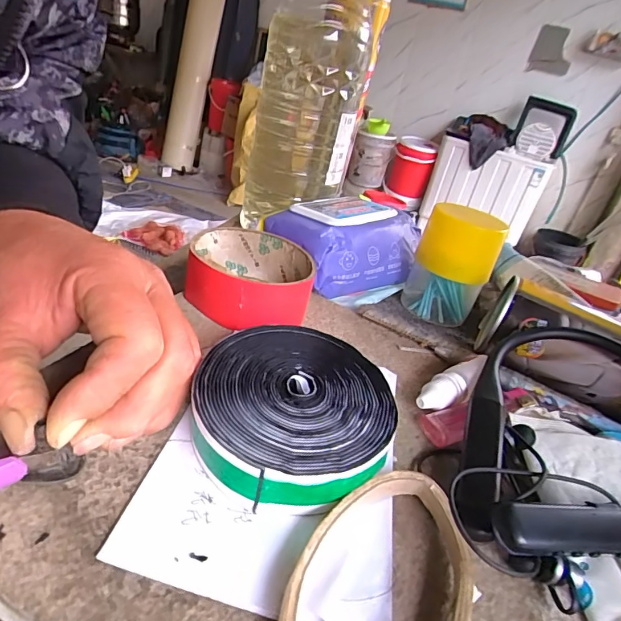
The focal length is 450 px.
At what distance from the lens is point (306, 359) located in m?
0.232

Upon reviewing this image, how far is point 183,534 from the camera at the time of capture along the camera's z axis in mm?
170

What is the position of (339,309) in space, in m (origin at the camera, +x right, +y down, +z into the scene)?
(0.022, -0.001, 0.333)

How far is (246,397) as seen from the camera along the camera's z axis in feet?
0.663

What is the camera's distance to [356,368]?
9.25 inches

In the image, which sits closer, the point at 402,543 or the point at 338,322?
the point at 402,543

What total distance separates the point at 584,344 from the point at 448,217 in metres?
0.129

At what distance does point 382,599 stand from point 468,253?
0.794ft

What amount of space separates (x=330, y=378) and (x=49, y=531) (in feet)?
0.428

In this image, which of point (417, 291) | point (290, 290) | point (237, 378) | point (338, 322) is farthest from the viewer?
point (417, 291)

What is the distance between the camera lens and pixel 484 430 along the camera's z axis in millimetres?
227

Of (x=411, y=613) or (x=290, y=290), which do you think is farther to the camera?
(x=290, y=290)

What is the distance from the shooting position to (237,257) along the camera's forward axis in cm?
33.5

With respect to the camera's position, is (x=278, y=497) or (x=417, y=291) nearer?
(x=278, y=497)

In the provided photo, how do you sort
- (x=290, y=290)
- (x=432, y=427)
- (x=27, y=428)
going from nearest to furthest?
1. (x=27, y=428)
2. (x=432, y=427)
3. (x=290, y=290)

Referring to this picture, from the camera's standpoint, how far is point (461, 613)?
15.5 cm

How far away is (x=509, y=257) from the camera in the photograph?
0.415 metres

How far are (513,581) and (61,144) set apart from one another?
1.062 feet

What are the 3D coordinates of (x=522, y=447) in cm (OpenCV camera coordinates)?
(10.6, 6.8, 22.2)

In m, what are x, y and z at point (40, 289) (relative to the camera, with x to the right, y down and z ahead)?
(-0.116, -0.009, 0.191)

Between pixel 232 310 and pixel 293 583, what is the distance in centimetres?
15.8

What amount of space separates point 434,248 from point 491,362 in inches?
4.48

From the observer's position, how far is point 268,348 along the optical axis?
233 mm
